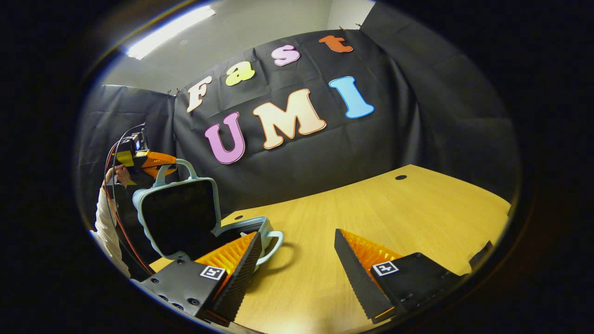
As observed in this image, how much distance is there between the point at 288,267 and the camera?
269mm

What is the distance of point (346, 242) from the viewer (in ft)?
0.376

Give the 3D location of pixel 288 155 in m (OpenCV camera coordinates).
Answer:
(-0.048, -0.102, 0.836)

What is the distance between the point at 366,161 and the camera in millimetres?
758

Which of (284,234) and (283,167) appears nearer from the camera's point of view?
(284,234)

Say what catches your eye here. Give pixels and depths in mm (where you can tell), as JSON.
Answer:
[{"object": "suitcase", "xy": [185, 218]}, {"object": "table", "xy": [371, 208], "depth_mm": 423}]

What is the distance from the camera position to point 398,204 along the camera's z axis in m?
0.375

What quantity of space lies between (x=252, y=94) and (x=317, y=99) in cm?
43.6

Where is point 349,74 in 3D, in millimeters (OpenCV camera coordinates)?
(332, -692, 708)

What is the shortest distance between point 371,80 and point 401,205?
0.846 m

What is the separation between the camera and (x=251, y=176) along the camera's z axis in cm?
89.0

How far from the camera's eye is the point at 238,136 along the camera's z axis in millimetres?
861

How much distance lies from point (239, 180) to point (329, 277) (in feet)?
2.744

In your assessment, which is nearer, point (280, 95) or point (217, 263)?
point (217, 263)

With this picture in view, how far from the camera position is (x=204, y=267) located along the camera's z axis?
6.2cm

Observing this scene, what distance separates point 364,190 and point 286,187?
447 millimetres

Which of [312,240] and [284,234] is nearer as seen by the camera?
[312,240]

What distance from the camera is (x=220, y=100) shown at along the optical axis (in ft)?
2.818
